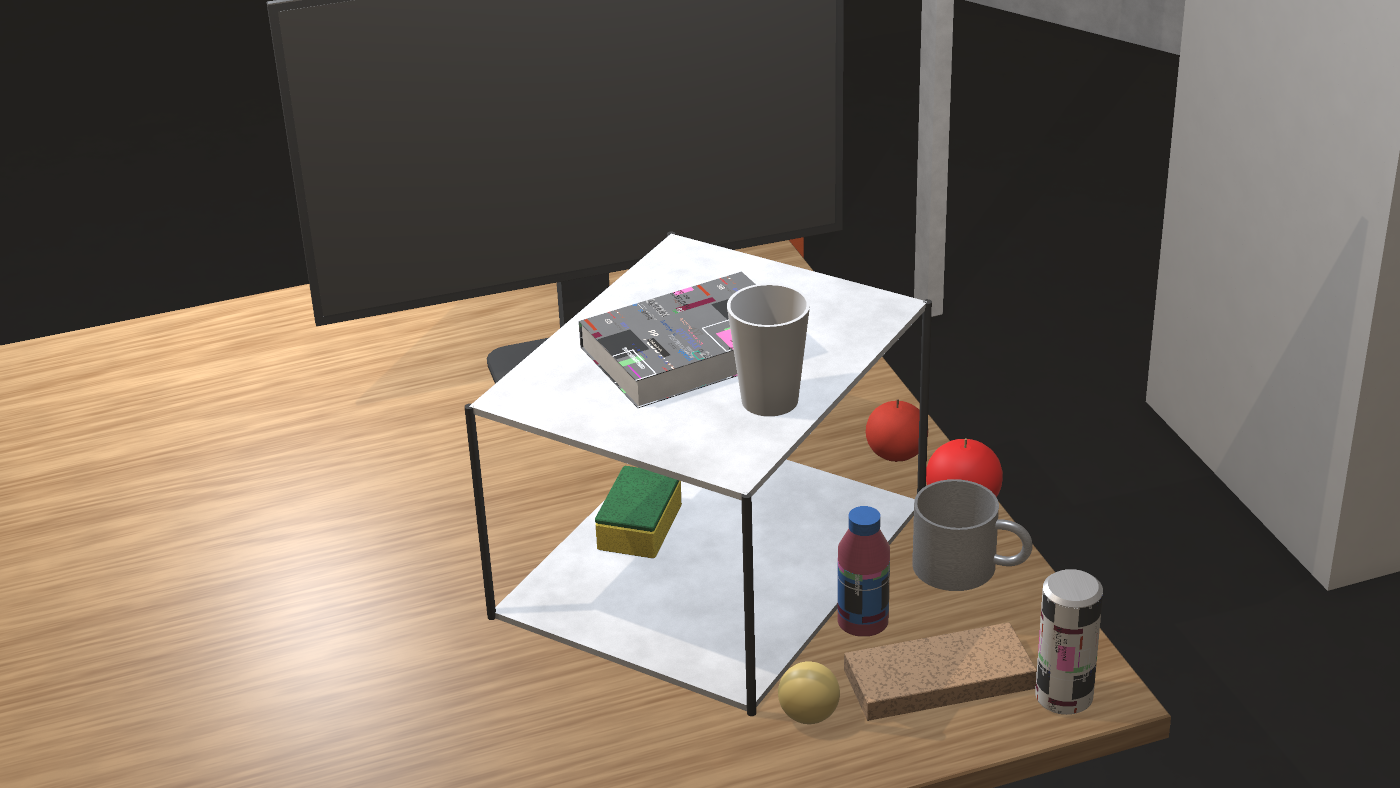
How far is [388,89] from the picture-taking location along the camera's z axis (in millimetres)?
2236

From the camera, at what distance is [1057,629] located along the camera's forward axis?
1953 millimetres

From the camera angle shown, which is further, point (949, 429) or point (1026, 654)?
point (949, 429)

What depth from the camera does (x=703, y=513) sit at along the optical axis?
7.442 feet

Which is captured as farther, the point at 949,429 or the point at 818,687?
the point at 949,429

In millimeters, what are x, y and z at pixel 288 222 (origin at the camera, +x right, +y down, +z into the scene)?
(-855, -357, 4552)

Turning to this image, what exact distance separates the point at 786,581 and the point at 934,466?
7.99 inches

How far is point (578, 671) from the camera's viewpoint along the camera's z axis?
207.9cm

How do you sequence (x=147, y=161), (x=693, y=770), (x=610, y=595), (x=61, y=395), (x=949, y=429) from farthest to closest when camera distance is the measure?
(x=147, y=161) → (x=949, y=429) → (x=61, y=395) → (x=610, y=595) → (x=693, y=770)

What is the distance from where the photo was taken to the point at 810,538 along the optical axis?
7.308ft

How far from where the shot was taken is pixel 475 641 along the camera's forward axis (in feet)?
6.96

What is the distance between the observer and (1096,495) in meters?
3.68

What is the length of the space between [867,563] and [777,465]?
0.615ft

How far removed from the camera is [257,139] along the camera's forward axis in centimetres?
487.3

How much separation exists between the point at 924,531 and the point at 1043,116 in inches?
112.54

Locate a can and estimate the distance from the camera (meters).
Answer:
(1068,641), 1.955 meters

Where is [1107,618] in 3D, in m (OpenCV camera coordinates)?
(0.635, 0.350, 3.411)

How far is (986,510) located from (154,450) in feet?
3.00

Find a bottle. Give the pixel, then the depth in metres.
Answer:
(863,575), 2.067 metres
